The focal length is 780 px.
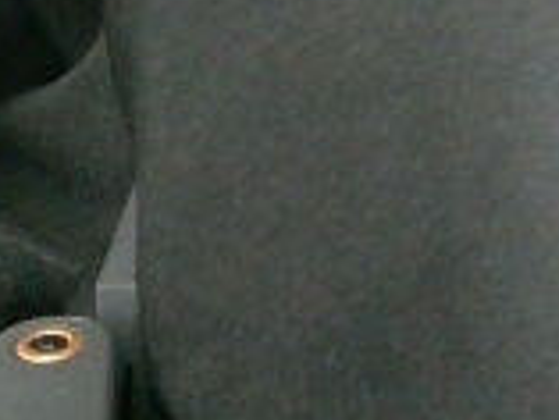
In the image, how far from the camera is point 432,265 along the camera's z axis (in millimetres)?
70

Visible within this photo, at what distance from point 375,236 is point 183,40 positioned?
2.6 centimetres

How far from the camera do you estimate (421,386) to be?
0.229 ft

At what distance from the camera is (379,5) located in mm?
71

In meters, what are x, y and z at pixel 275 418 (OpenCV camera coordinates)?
(0.000, 0.019, 0.072)

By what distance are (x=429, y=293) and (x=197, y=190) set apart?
0.93 inches

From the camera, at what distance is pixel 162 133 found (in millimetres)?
75

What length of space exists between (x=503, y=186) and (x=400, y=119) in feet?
0.036

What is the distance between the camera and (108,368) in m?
0.076

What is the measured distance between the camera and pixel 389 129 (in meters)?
0.071

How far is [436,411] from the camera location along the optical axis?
69mm

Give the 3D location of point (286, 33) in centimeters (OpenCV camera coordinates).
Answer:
(0.1, -1.6, 7.3)

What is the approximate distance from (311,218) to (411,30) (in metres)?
0.019

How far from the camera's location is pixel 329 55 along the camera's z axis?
72mm

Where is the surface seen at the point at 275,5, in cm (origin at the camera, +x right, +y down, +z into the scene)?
(0.0, -1.9, 7.3)

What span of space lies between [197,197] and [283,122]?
0.011m

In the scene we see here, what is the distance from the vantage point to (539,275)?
0.228ft
